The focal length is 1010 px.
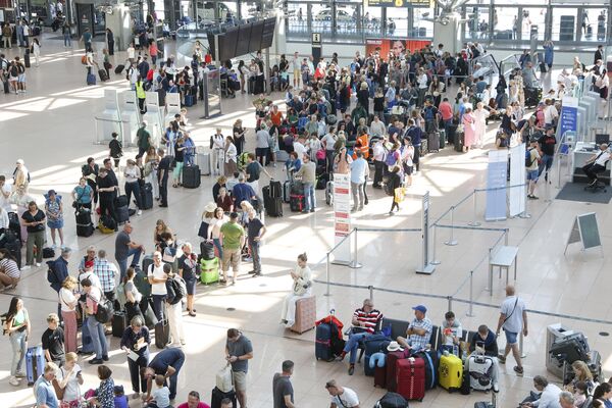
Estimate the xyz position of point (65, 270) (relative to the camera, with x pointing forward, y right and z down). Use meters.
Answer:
(15.51, -3.70, 1.03)

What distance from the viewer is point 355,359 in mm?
13867

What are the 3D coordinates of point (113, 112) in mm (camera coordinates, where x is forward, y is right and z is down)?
(27453, -5237, -2486)

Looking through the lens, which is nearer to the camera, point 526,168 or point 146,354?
point 146,354

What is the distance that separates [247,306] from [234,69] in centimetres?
2059

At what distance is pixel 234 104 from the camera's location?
1318 inches

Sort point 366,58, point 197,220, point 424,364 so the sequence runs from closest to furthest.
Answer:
point 424,364, point 197,220, point 366,58

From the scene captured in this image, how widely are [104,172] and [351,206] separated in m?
5.19

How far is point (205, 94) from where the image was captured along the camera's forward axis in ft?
99.3

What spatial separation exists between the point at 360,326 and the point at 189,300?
3163 mm

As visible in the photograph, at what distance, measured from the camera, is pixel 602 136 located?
24922 mm

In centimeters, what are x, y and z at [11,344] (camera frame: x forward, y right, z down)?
(1402, -409, 195)

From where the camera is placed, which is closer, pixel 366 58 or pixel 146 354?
pixel 146 354

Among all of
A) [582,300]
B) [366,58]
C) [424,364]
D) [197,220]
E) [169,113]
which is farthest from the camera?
[366,58]

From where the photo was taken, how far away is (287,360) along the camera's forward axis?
516 inches

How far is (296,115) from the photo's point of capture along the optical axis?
26219mm

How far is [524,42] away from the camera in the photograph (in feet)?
141

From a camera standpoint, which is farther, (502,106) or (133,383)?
(502,106)

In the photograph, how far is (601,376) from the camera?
13070 millimetres

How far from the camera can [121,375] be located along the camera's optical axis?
13.9 m

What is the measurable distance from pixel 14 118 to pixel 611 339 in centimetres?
2277

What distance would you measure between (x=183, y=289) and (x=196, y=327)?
1.16 meters

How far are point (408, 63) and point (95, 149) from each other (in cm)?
1266
